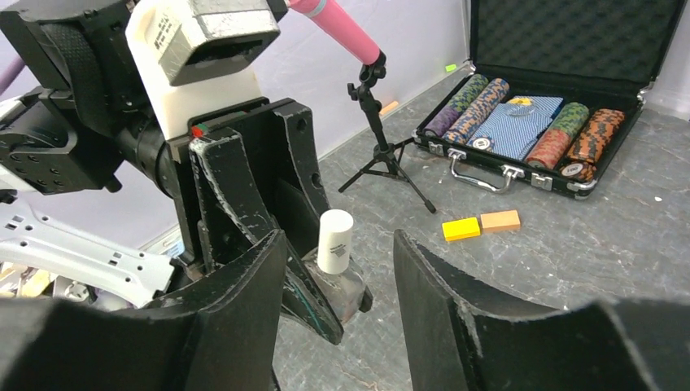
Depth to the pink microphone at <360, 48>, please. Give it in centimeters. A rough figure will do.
Roughly 47 cm.
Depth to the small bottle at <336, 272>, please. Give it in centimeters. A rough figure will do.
Roughly 18 cm.
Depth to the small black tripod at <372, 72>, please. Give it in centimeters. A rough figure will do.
Roughly 50 cm.
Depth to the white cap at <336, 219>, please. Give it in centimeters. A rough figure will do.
Roughly 17 cm.
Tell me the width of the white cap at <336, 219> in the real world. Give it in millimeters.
Maybe 15 mm.
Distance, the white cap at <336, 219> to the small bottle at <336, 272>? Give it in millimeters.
They're about 31 mm apart.
